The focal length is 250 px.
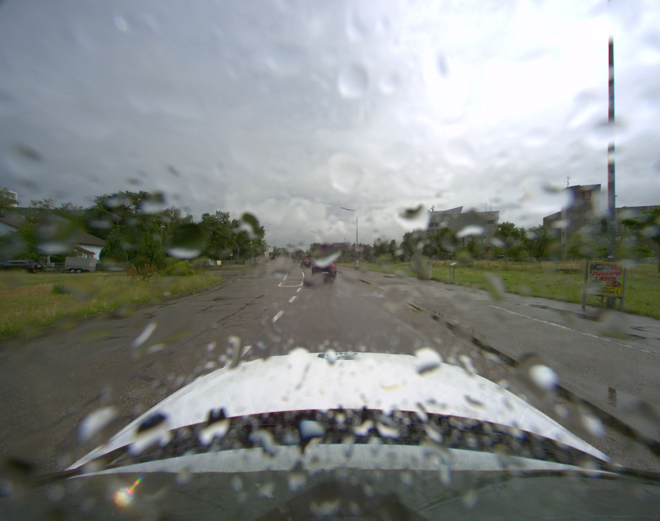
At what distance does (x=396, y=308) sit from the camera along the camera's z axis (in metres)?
7.39

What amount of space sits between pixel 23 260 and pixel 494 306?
2270 inches

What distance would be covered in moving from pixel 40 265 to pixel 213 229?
808 inches

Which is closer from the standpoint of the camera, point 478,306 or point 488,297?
point 478,306

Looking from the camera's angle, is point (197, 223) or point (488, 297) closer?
point (488, 297)

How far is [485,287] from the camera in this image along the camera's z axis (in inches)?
430

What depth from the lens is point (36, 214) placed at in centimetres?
7434

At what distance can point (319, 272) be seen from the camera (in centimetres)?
1673

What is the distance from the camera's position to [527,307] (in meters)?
6.65

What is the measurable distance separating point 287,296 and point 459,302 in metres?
6.32

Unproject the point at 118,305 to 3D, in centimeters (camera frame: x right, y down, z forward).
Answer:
(-699, 147, 798)

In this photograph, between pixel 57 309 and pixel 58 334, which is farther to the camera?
pixel 57 309

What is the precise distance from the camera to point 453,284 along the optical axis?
12.7 metres

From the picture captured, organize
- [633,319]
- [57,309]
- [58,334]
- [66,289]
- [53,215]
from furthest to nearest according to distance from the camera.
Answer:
[53,215], [66,289], [57,309], [58,334], [633,319]

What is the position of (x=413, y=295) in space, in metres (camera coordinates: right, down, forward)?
(3.04, 1.39, 9.49)

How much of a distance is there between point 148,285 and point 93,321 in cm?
574

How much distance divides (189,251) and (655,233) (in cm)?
4964

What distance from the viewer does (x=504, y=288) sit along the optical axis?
10203mm

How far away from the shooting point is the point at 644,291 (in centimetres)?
912

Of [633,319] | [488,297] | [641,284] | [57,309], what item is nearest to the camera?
[633,319]

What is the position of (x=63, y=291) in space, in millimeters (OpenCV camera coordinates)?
(-10199, 1191, 9293)

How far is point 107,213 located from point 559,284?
83.3 meters

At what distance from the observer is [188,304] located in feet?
29.2
